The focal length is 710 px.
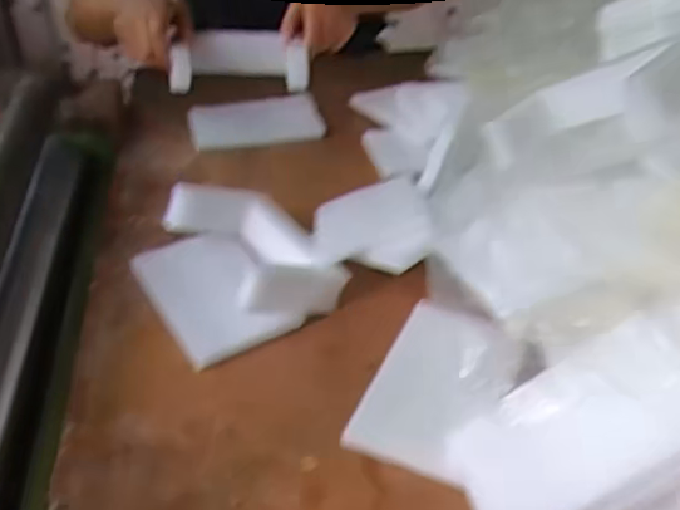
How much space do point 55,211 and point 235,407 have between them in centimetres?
37.9

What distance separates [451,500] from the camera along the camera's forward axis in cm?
52.8

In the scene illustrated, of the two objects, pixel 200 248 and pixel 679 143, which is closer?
pixel 679 143

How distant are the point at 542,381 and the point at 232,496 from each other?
24.4cm

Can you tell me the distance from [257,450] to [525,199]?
0.997 feet

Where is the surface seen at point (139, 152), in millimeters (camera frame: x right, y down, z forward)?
(-271, -139, 970)

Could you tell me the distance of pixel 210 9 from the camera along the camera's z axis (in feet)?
3.798

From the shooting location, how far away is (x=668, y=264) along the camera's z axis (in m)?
0.493

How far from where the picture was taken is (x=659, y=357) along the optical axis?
0.470 metres

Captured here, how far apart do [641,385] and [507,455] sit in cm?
10.4

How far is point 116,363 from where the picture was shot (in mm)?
647

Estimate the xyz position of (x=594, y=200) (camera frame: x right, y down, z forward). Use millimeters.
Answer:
(200, -43, 562)

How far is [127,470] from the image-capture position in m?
0.552

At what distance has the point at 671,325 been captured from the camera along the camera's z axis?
1.553 feet

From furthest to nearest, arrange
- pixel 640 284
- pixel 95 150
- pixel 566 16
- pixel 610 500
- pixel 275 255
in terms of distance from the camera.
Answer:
pixel 566 16, pixel 95 150, pixel 275 255, pixel 640 284, pixel 610 500

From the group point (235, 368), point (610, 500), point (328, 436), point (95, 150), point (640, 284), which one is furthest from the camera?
point (95, 150)

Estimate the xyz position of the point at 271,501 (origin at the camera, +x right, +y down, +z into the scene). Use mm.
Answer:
(-51, 182, 529)

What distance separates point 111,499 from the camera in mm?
533

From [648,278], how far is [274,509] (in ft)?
1.030

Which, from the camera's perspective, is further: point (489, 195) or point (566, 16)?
point (566, 16)

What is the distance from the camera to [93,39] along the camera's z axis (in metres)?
1.095

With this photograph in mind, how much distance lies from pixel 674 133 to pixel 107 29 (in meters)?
0.872

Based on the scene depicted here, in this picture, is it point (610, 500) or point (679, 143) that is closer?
point (610, 500)
